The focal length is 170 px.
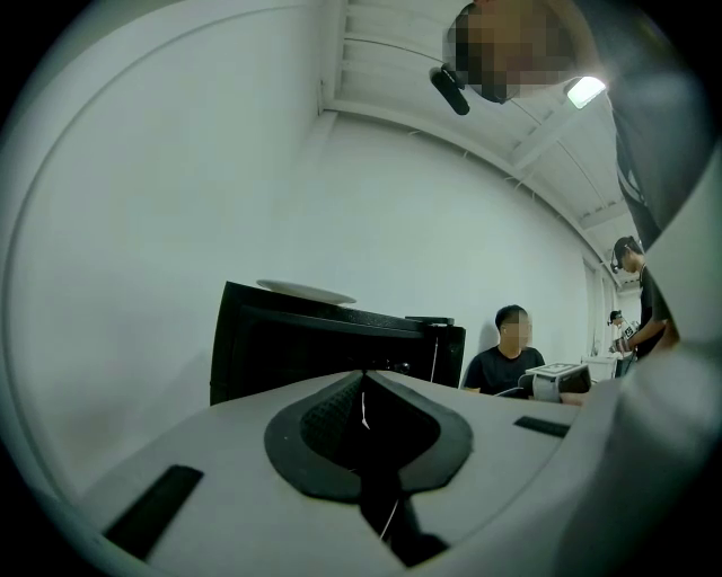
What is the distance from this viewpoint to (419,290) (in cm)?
102.0

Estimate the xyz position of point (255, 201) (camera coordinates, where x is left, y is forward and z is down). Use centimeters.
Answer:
(52.1, 69.1, -42.0)

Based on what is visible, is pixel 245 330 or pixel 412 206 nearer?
pixel 245 330

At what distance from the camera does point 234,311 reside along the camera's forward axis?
5.99 inches

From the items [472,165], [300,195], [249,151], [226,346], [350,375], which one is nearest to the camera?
[350,375]

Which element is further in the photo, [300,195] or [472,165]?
[472,165]

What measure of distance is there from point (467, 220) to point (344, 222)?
0.943 meters

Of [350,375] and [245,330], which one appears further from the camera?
[245,330]

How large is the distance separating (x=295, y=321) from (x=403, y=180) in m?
1.304

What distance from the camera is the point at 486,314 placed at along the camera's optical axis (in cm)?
106.1

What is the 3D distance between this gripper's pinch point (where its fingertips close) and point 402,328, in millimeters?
197

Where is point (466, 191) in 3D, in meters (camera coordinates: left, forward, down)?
(-0.874, 1.199, -0.822)

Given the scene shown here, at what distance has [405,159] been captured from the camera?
1158 mm

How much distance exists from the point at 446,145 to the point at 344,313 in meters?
1.924

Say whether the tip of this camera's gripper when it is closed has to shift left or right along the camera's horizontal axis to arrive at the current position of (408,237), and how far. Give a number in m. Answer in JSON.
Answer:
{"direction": "right", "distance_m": 0.288}

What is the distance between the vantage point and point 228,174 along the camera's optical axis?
1.522ft

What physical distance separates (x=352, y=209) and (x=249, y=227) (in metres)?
0.617

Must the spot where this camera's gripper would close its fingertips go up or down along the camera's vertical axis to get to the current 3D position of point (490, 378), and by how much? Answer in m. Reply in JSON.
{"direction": "down", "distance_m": 0.514}

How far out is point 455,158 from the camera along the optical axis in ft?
4.091

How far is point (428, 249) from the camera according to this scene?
1066mm

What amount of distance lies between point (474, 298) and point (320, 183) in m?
1.317

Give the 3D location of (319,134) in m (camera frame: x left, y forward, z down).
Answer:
(0.340, 1.045, -1.203)

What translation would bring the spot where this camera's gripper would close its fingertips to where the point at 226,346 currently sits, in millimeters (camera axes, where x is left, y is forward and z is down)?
(150, 33, 8)

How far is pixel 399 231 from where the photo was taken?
1.056m

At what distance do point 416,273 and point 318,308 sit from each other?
36.10 inches

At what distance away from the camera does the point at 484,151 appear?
3.787 ft

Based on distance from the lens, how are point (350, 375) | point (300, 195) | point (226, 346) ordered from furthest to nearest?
point (300, 195) → point (226, 346) → point (350, 375)
